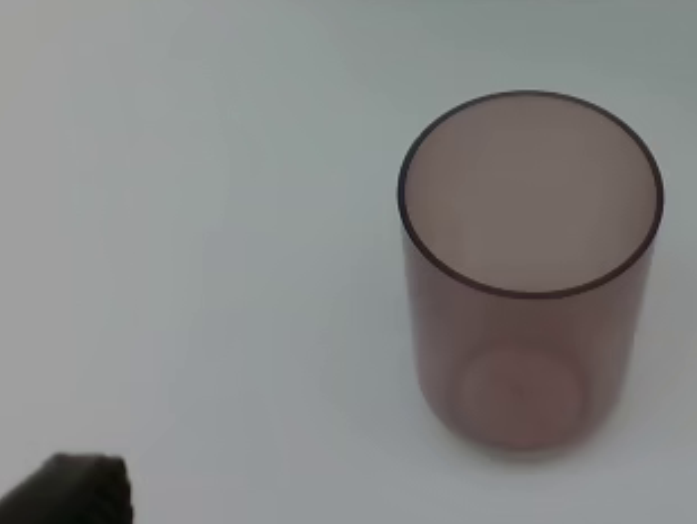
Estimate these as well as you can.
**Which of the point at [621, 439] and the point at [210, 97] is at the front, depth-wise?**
point at [621, 439]

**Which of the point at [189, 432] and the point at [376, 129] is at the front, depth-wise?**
point at [189, 432]

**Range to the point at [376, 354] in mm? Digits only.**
441

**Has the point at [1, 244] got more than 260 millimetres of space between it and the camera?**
Yes

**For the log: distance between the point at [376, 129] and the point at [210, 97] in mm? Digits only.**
64

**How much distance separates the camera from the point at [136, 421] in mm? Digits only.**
433

